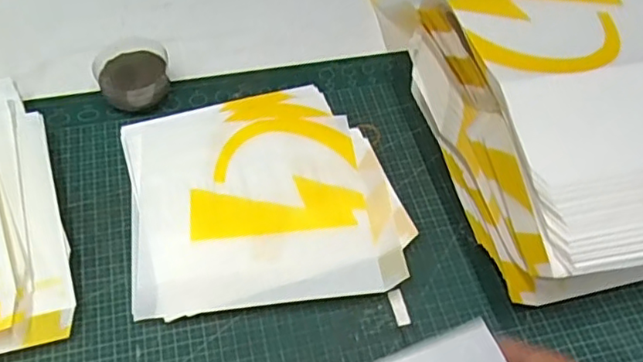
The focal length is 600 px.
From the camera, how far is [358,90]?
0.560 meters

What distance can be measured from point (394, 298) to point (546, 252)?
0.115 m

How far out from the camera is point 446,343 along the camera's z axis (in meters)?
0.301

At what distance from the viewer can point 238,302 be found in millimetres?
416

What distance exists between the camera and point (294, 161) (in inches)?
19.41

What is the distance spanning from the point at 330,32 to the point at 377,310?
0.320m

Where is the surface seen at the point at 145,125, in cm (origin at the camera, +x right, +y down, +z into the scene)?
(-15.0, -4.7, 50.9)

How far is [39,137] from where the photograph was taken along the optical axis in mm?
474

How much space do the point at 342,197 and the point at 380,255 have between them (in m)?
0.061

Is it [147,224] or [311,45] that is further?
[311,45]

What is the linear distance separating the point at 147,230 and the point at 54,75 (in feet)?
0.726

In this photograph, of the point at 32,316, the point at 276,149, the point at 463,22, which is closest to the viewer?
the point at 32,316

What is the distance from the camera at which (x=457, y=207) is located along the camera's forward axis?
1.567 ft

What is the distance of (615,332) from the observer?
0.429 m

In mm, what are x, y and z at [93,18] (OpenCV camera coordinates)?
(-240, -171, 627)

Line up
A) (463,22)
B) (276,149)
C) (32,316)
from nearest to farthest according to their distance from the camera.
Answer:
(32,316) < (463,22) < (276,149)

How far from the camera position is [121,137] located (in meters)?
0.510

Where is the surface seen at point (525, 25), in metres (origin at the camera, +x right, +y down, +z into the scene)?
(0.155, -0.118, 0.453)

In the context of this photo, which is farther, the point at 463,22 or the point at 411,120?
the point at 411,120

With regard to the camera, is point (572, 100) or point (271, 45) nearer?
point (572, 100)

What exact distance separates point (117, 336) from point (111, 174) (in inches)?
5.53

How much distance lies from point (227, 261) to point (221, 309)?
0.038 meters

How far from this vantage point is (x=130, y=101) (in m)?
0.513
